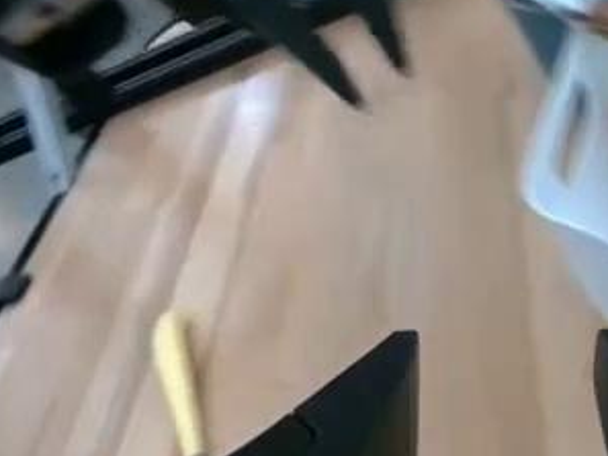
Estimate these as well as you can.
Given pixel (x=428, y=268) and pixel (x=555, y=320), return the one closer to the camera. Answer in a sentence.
Of pixel (x=428, y=268) and pixel (x=555, y=320), the camera is closer to pixel (x=555, y=320).

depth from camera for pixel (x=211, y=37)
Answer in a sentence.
Measured from the camera, pixel (x=211, y=37) is 694 millimeters away.

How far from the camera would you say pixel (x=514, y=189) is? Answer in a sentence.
The camera's distance to pixel (x=514, y=189) comes out to 346 millimeters.

